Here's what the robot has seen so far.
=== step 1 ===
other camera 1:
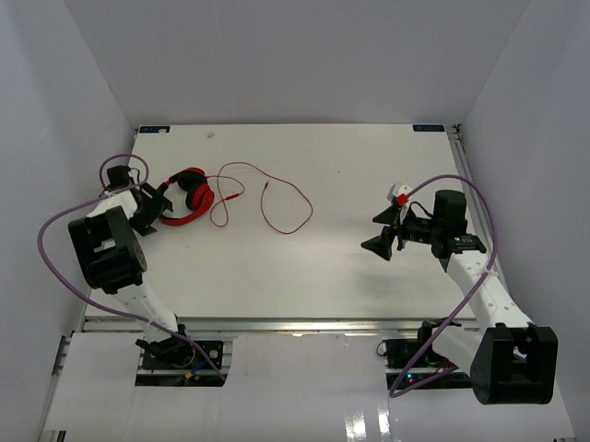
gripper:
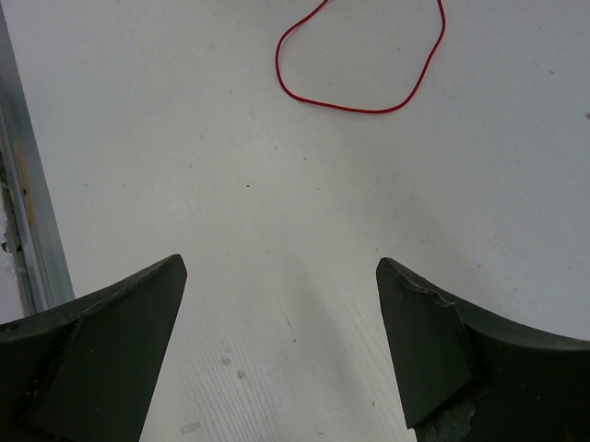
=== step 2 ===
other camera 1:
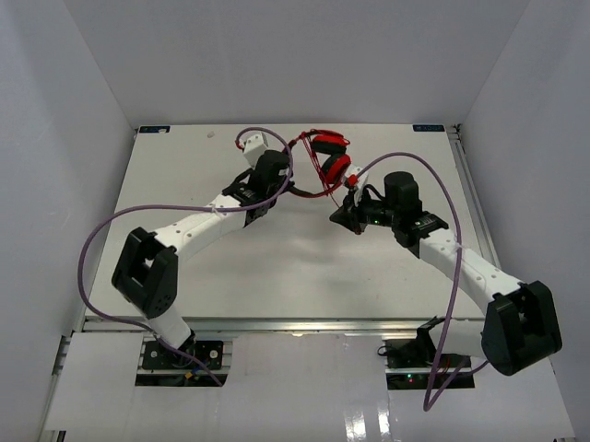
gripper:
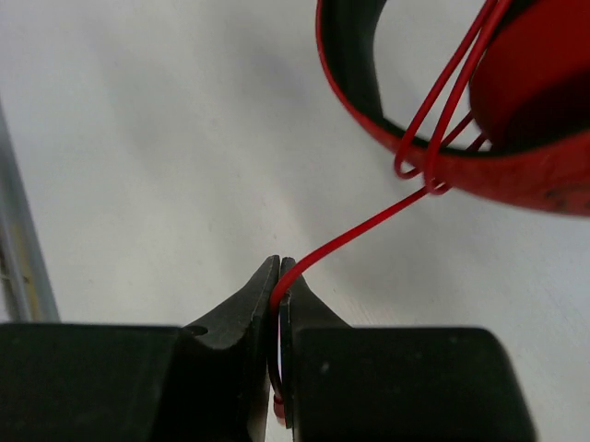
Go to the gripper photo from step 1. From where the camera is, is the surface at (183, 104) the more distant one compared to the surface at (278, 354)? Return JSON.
{"estimate": true}
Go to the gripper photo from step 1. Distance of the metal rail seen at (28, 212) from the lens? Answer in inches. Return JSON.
{"estimate_in": 13.4}
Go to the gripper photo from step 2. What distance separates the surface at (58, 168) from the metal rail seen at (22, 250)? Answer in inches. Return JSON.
{"estimate_in": 3.4}
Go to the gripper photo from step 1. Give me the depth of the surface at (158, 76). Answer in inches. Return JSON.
{"estimate_in": 14.9}
